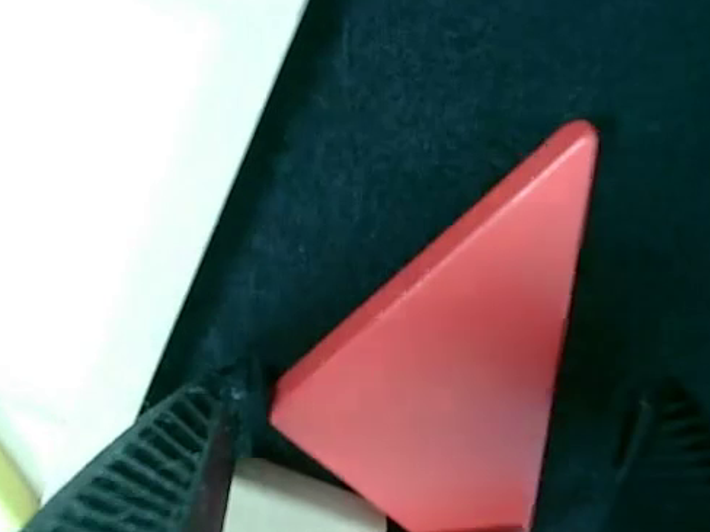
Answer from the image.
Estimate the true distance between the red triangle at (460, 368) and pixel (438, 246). 0.021 m
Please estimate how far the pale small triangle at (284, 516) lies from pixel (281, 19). 0.087 m
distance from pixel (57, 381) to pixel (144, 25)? 0.065 m
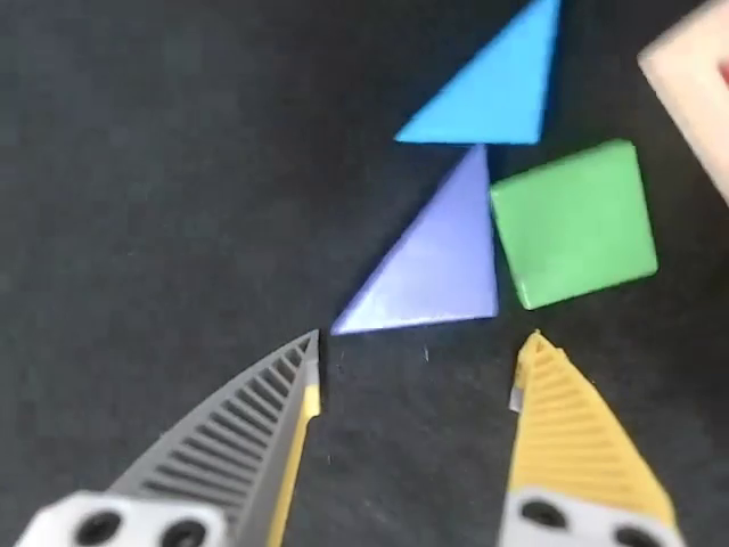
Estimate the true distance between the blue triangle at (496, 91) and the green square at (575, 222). 0.038 m
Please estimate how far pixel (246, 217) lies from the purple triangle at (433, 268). 0.055 m
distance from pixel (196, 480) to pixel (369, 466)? 0.101 m
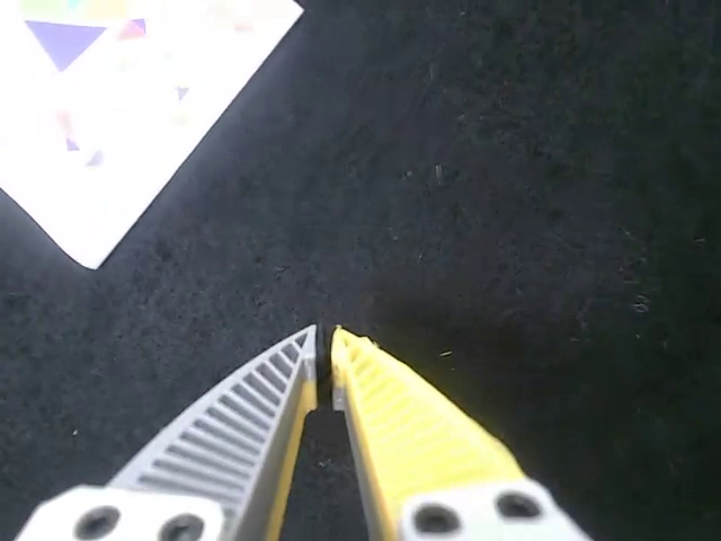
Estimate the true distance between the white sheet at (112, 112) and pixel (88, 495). 0.119 m
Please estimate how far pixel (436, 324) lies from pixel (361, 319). 0.022 m
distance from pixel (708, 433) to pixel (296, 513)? 0.120 m
